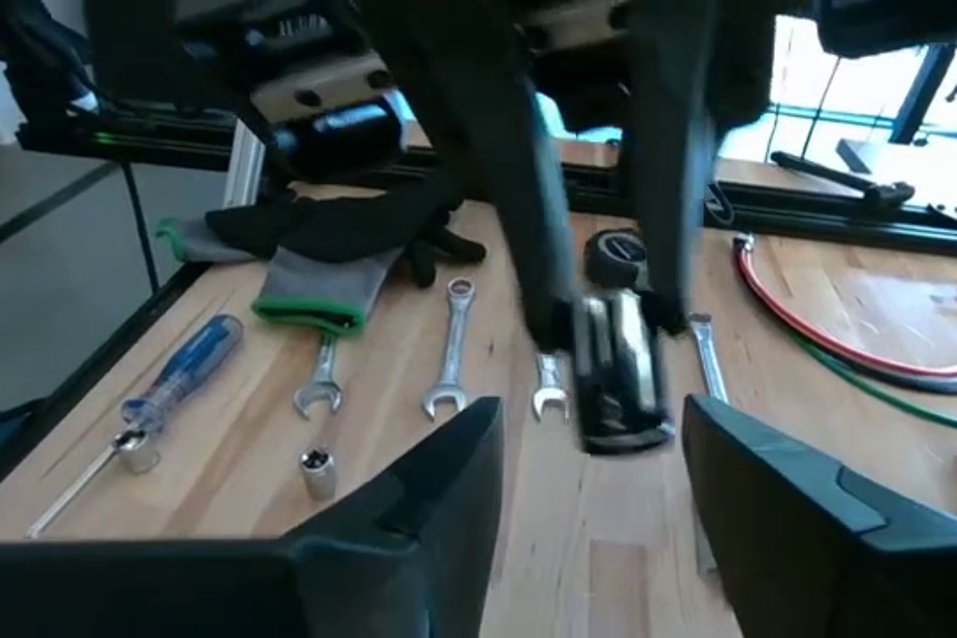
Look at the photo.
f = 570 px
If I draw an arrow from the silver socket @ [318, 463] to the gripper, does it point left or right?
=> Right.
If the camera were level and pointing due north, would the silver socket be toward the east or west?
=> West.
